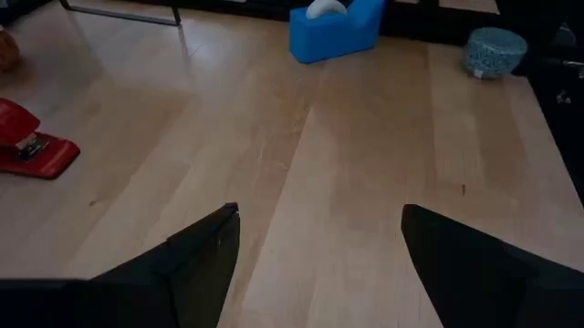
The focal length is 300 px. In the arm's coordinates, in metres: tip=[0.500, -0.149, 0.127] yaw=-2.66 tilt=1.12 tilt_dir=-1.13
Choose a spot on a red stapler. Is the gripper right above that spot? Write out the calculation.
Red stapler: pixel (32, 150)
Going straight down, the gripper lands at: (297, 316)
Error right in the image ≈ -0.231 m
Error up in the image ≈ 0.123 m
Image right, in the arm's axes = (cos(yaw), sin(yaw)) = (cos(-2.66), sin(-2.66)) = (-0.886, -0.463)
Image up, in the arm's axes = (-sin(yaw), cos(yaw)) = (0.463, -0.886)
Move = error right × image right + error up × image up = -0.231 × (-0.886, -0.463) + 0.123 × (0.463, -0.886) = (0.262, -0.002) m
Goal = tip + move = (0.500, -0.149) + (0.262, -0.002) = (0.762, -0.151) m
Length of the move = √(0.262² + (-0.002)²) = 0.262 m
Lined up (within 0.02 m)? 0.262 ≥ 0.02, so no
